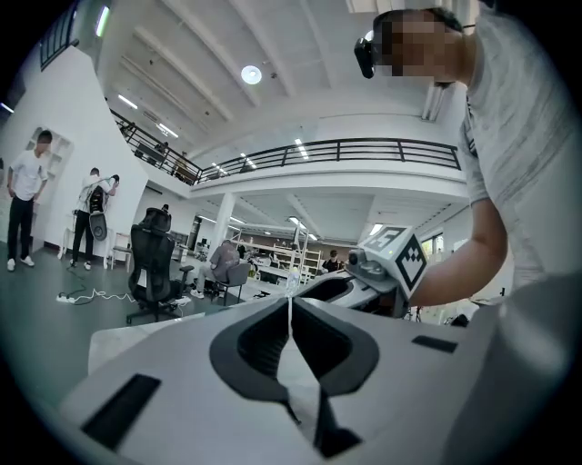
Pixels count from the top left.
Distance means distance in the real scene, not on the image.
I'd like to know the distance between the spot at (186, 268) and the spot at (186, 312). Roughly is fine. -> About 0.8 m
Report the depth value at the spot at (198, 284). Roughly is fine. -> About 2.1 m
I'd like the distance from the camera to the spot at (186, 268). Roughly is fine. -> About 1.2 m
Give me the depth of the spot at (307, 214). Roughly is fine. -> About 4.6 m
